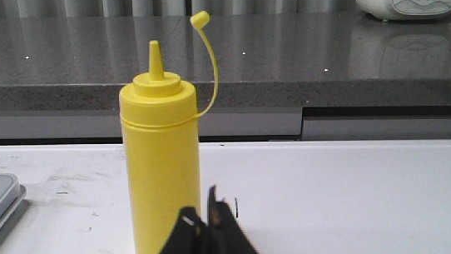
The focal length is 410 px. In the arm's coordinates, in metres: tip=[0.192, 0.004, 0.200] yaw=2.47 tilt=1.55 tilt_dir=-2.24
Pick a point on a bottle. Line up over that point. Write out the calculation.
Bottle: at (161, 115)
Going straight down, the gripper lands: below the image
Error right in the image ≈ -0.033 m
Error up in the image ≈ 0.186 m
Image right, in the arm's axes = (cos(yaw), sin(yaw)) = (cos(2.47), sin(2.47)) = (-0.783, 0.622)
Image up, in the arm's axes = (-sin(yaw), cos(yaw)) = (-0.622, -0.783)
Move = error right × image right + error up × image up = -0.033 × (-0.783, 0.622) + 0.186 × (-0.622, -0.783) = (-0.090, -0.166) m
Goal = tip + move = (0.192, 0.004) + (-0.090, -0.166) = (0.102, -0.162) m
Length of the move = √((-0.090)² + (-0.166)²) = 0.189 m
Lined up before the move (within 0.02 m)? 0.189 ≥ 0.02, so no
